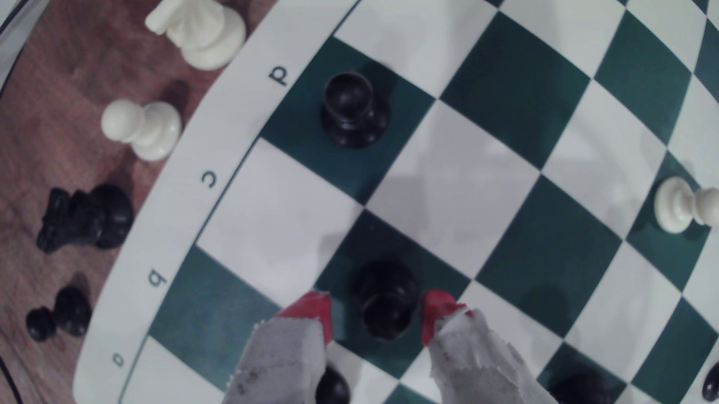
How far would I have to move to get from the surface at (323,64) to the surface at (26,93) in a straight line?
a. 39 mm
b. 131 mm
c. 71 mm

b. 131 mm

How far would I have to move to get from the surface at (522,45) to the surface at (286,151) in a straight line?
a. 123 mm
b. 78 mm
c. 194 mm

b. 78 mm

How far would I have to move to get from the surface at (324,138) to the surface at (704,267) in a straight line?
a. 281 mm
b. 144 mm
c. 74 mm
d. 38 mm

b. 144 mm

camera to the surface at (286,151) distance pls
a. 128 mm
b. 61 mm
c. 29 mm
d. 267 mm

a. 128 mm

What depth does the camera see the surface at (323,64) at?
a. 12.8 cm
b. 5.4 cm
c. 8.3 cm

a. 12.8 cm

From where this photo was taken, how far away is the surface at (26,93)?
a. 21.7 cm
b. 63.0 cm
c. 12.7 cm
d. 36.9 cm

c. 12.7 cm

